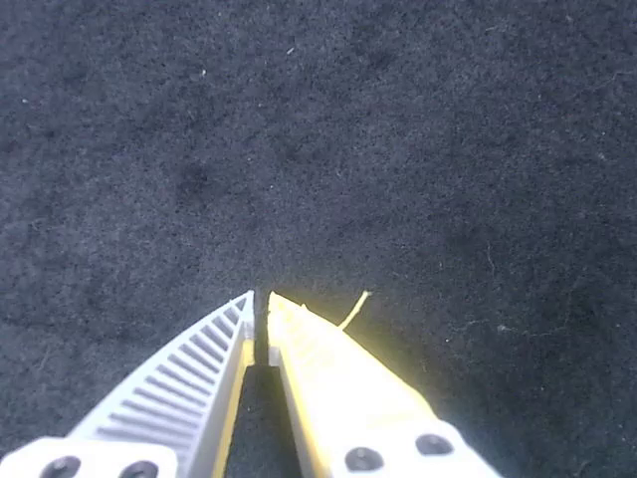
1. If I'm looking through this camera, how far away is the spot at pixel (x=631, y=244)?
149mm.
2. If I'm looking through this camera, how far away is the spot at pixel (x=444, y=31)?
155mm.
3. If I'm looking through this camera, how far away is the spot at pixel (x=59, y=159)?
154mm.
